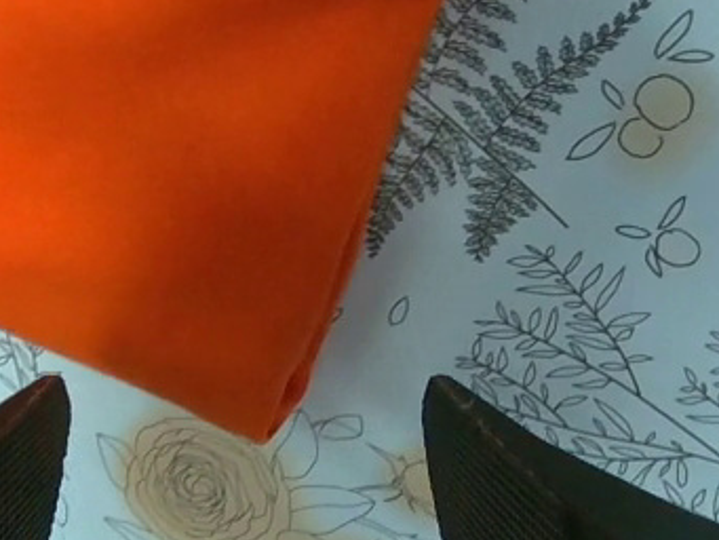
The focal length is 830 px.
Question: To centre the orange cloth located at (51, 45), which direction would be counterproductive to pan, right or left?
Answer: right

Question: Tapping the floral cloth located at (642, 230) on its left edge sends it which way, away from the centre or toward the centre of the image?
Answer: away from the centre

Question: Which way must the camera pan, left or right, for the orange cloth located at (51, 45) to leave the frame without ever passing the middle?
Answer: right

